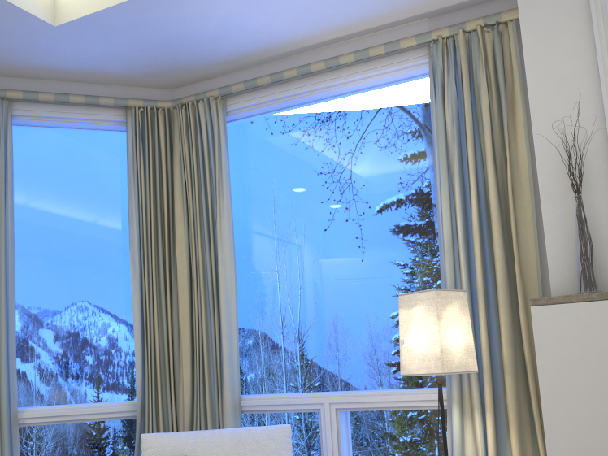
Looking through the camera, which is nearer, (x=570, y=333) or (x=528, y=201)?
(x=570, y=333)

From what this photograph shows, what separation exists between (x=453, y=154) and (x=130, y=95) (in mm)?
1797

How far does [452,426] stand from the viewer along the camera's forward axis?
2979 millimetres

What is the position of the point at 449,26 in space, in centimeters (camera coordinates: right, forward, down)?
(64, 325, -89)

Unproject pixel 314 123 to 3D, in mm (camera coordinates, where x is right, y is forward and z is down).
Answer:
(54, 3653, -523)

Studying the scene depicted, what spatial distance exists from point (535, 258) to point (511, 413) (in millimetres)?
626

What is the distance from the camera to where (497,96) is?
314 centimetres

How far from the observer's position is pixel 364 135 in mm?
3526

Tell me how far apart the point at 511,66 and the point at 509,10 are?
243mm

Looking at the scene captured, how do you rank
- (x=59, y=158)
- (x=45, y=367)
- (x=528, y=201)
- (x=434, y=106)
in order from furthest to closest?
(x=59, y=158) > (x=45, y=367) > (x=434, y=106) > (x=528, y=201)

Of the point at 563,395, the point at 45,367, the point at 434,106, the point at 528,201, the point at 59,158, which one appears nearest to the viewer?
the point at 563,395

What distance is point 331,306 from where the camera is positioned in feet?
11.4

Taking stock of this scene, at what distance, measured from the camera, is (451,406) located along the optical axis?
299 cm

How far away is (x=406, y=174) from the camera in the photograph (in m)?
3.40

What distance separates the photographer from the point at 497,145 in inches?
122

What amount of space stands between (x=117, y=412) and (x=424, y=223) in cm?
177

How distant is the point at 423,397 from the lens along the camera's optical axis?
313 cm

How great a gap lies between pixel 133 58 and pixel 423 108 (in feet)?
4.73

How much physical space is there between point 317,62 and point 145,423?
1965mm

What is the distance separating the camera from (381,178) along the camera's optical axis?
345cm

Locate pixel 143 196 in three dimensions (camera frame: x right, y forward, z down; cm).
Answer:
(-84, 376, -17)

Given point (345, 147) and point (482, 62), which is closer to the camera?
point (482, 62)

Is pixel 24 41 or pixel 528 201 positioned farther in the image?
pixel 24 41
